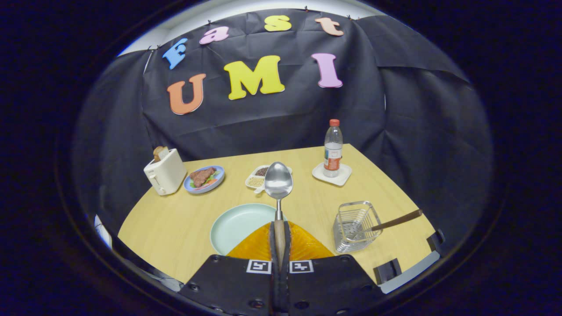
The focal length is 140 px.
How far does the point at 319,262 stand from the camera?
0.194 feet

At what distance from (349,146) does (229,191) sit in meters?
0.694

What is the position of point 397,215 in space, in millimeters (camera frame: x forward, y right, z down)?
(274, 321, 178)

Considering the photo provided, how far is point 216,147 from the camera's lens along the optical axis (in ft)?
2.858

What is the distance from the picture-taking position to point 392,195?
14.09 inches

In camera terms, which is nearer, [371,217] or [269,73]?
[371,217]

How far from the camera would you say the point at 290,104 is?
81.2 centimetres

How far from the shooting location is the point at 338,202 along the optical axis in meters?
0.385

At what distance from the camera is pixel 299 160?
2.193 ft

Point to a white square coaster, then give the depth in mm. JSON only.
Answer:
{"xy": [339, 180], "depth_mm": 477}

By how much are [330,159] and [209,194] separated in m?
0.470

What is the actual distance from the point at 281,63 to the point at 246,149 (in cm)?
69.1

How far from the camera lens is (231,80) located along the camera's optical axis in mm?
687

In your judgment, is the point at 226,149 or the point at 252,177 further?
the point at 226,149

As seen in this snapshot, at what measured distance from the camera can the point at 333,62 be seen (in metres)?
0.665

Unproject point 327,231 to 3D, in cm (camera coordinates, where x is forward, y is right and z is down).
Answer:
(29.3, 10.4, 19.7)

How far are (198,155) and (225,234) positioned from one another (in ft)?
2.541

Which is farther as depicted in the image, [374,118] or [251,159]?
[374,118]
